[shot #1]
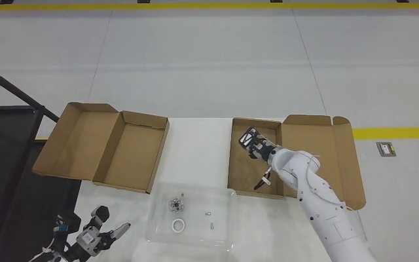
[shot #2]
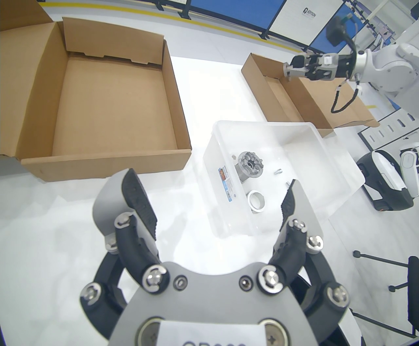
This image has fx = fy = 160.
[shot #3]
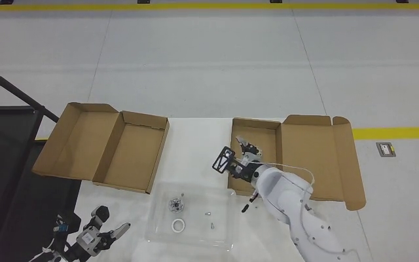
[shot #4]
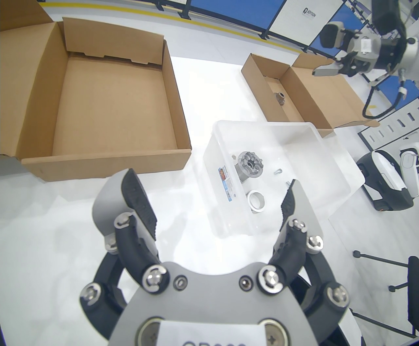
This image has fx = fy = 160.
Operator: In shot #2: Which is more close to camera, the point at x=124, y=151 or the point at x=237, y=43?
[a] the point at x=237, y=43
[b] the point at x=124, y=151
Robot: b
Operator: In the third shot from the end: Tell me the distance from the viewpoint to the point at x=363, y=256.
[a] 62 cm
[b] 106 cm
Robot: b
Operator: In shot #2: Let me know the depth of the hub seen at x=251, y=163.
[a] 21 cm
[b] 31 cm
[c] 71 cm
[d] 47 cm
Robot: b
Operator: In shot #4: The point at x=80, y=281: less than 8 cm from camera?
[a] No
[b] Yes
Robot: a
